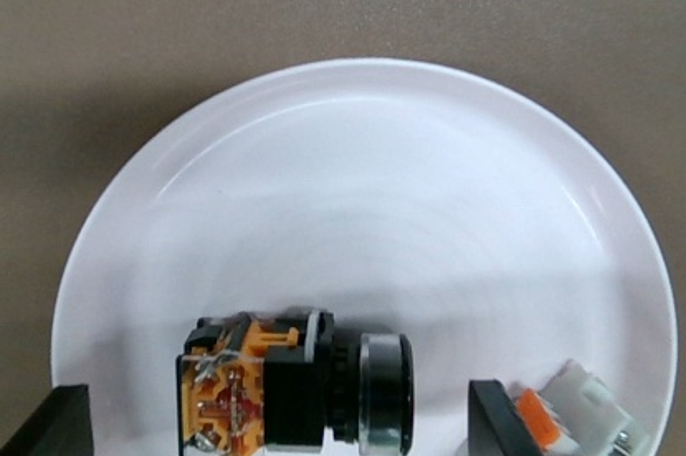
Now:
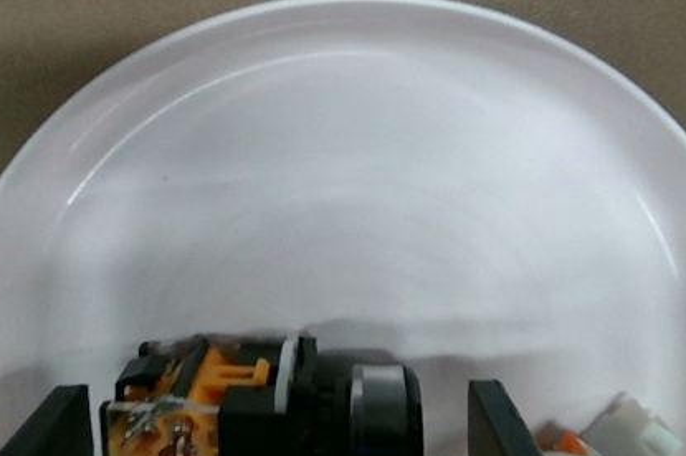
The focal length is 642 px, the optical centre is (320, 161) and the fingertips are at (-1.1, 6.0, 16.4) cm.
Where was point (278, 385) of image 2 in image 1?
[306, 344]
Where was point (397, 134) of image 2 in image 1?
[395, 159]
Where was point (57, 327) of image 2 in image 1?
[137, 305]
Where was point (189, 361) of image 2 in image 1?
[237, 330]
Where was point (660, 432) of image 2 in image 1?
[596, 386]
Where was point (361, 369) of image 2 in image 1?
[367, 336]
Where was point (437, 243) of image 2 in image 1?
[425, 240]
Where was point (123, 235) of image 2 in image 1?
[187, 235]
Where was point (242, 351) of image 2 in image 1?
[276, 323]
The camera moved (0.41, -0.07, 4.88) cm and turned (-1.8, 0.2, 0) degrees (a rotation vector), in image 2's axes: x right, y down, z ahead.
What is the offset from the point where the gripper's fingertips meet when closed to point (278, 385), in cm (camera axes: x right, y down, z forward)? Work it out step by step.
Match in image 1: (306, 344)
Lens distortion: small
Corrected for the turn = (306, 344) rotated by (1.8, -0.2, 0) degrees = (304, 322)
Shift in y = 322 − 385 = -63 px
Pixels from centre = 322 − 161 = 161 px
Depth = (focal length × move down − pixels from centre × move ahead) ÷ shift = (642 × (-0.07) − 161 × 4.88) ÷ (-63) = (-44.94 − 785.68) ÷ (-63) = -830.62 ÷ (-63) = 13.2 cm
Right of the camera = (x − centre x) × depth ÷ focal length = (278 − 320) × 13.2 ÷ 642 = -0.9 cm
Down from the camera = (y − centre y) × depth ÷ focal length = (385 − 161) × 13.2 ÷ 642 = 4.6 cm
Offset = (right, down, depth) − fingertips = (-0.9, 4.6, 13.2) − (-1.1, 6.0, 16.4) = (0.2, -1.4, -3.2) cm
Between the fingers? maybe
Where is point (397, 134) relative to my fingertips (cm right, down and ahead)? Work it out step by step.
Match in image 1: (395, 159)
Lens distortion: small
Corrected for the turn = (395, 159) rotated by (1.8, -0.2, 0) degrees = (393, 139)
Shift in y = 139 − 134 = 5 px, too small to triangulate
Estimated depth ≈ 14.4 cm
Right of the camera = (x − centre x) × depth ÷ focal length = (397 − 320) × 14.4 ÷ 642 = 1.7 cm
Down from the camera = (y − centre y) × depth ÷ focal length = (134 − 161) × 14.4 ÷ 642 = -0.6 cm
Offset = (right, down, depth) − fingertips = (1.7, -0.6, 14.4) − (-1.1, 6.0, 16.4) = (2.8, -6.6, -2.0) cm
Between the fingers? no
